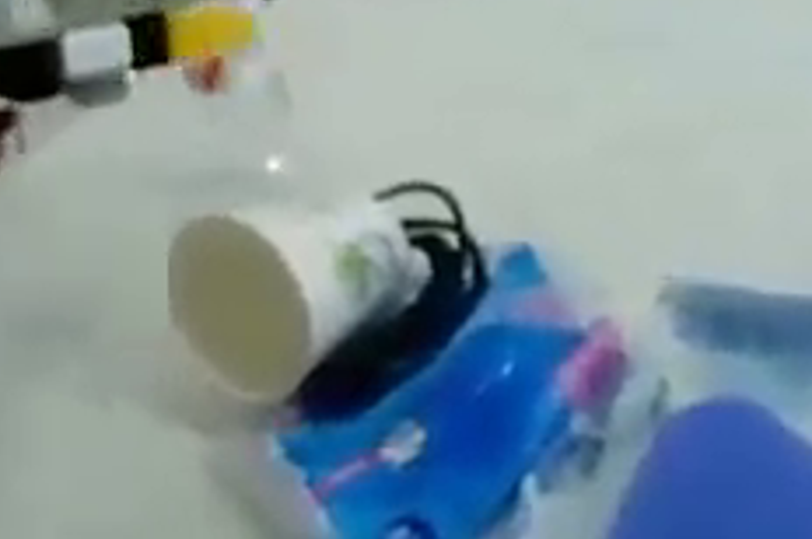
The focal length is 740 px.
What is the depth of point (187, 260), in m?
0.270
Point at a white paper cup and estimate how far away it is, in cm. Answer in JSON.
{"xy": [271, 288], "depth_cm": 25.4}
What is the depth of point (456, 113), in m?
0.490
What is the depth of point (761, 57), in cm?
47.9
